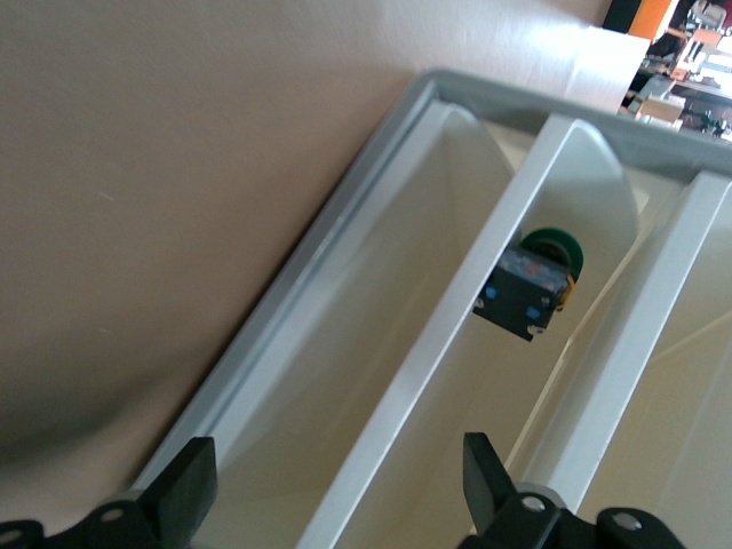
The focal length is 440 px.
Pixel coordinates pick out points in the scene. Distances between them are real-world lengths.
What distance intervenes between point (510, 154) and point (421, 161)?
0.148 ft

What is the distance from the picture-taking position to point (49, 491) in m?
0.164

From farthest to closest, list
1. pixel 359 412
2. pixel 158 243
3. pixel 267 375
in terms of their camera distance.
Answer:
1. pixel 359 412
2. pixel 267 375
3. pixel 158 243

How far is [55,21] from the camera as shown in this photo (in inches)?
4.00

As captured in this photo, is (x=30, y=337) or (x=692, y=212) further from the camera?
(x=692, y=212)

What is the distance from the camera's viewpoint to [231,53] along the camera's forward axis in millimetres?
142

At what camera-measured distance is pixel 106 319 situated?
15.0 cm

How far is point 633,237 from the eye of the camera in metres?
0.213

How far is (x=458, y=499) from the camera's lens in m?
0.344

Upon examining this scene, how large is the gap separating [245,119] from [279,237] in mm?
62

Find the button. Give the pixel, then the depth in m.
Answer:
[533, 312], 0.206 m

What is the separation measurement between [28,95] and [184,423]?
144 millimetres

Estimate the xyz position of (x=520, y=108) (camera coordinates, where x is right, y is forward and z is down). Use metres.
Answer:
(0.073, 0.214, -0.083)

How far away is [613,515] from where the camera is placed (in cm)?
9.9

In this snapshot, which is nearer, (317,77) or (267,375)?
(317,77)

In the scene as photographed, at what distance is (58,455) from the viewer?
15.9 cm

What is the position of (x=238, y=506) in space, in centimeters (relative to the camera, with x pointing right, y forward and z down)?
(-6.1, 20.6, 10.6)

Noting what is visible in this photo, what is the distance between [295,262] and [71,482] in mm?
126
